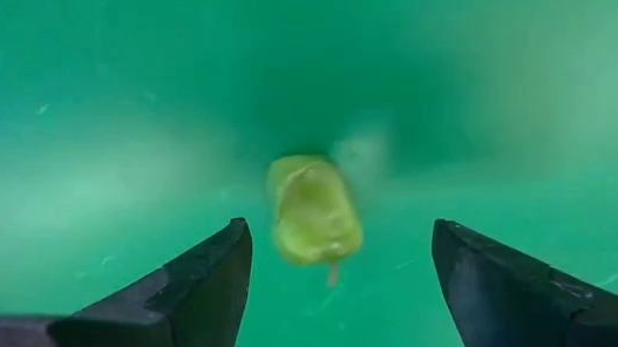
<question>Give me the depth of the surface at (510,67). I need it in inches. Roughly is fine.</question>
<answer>5 inches</answer>
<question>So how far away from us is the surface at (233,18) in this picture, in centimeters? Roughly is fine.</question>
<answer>12 centimeters</answer>
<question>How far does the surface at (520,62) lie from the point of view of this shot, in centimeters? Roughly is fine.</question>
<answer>12 centimeters</answer>
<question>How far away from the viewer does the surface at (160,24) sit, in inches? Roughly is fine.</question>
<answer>5 inches</answer>
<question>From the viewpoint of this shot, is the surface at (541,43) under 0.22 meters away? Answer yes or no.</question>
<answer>yes</answer>
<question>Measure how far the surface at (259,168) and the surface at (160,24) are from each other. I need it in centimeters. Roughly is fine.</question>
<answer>6 centimeters</answer>
